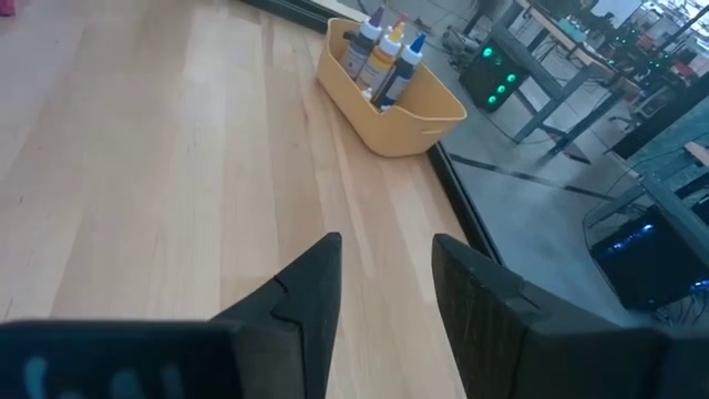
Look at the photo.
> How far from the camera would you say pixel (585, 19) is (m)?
Around 3.22 meters.
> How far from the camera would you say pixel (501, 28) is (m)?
Around 3.29 meters.
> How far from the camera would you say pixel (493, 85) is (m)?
Around 3.24 meters.
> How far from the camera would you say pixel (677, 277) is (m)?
Around 2.08 meters.
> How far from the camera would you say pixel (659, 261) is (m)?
Around 2.18 meters.
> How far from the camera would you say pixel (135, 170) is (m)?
Around 0.29 meters.
